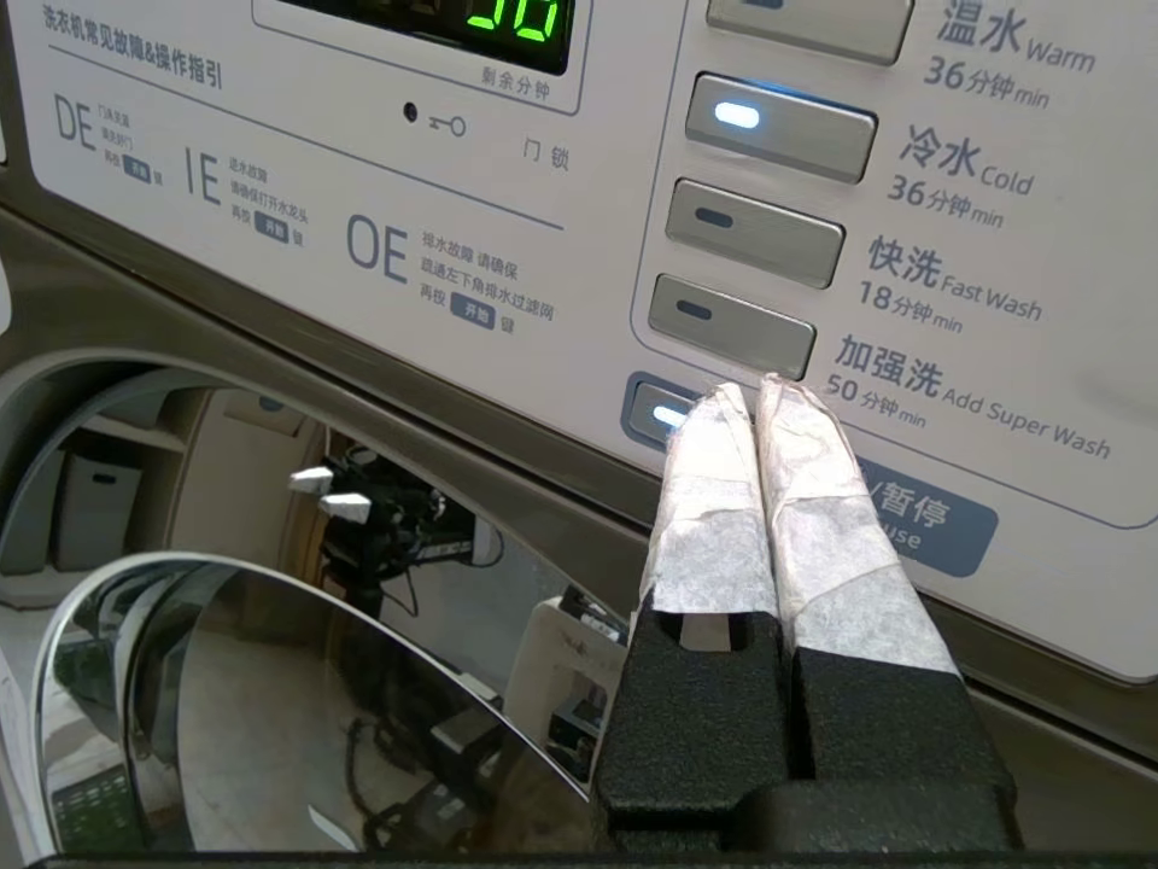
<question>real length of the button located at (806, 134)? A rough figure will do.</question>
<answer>That's around 3 cm.</answer>
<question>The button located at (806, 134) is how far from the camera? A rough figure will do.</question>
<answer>Approximately 12 cm.</answer>
